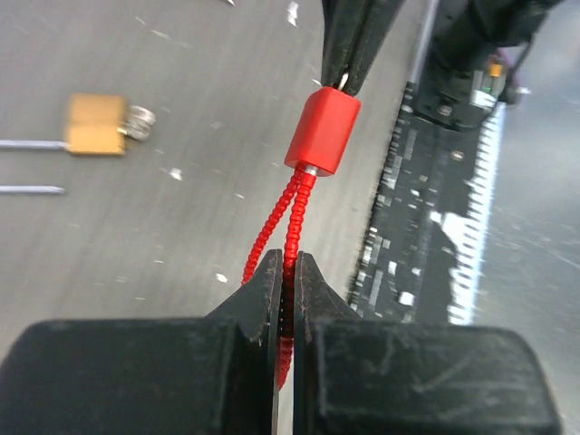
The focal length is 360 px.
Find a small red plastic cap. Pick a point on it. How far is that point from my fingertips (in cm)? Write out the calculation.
Where the fingertips would meet: at (284, 259), depth ≈ 14.9 cm
Small red plastic cap: at (324, 127), depth ≈ 12.6 cm
Forward = object depth - fingertip depth = 12.6 - 14.9 = -2.3 cm
Right of the fingertips ≈ 1.5 cm
Down from the fingertips ≈ -4.9 cm
Straight-line distance = sqrt(forward^2 + right^2 + down^2) = sqrt((-2.3)^2 + 1.5^2 + (-4.9)^2) = 5.6 cm
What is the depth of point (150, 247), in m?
0.309
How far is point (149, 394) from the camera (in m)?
0.030
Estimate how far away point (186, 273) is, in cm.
31.1
